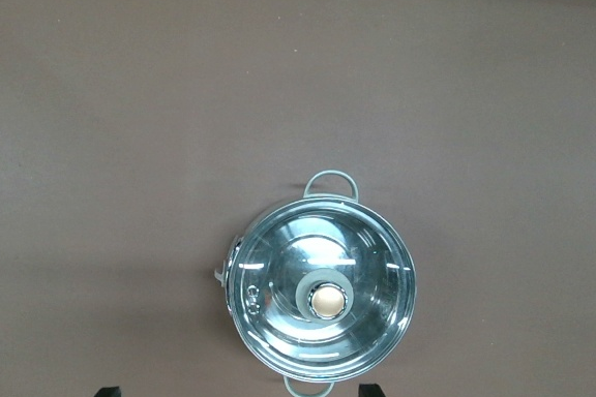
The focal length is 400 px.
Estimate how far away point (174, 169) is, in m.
0.630
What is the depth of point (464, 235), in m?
0.639
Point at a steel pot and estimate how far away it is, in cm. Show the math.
Location: (317, 278)
Endpoints: (262, 214), (379, 361)
Size in pixels = √((379 − 262)² + (361 − 214)²) = 188 px
Real size ≈ 24.6 cm
Depth = focal length × real size / size in pixels = 400 × 24.6 / 188 = 52.3 cm
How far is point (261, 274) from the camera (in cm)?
59.3
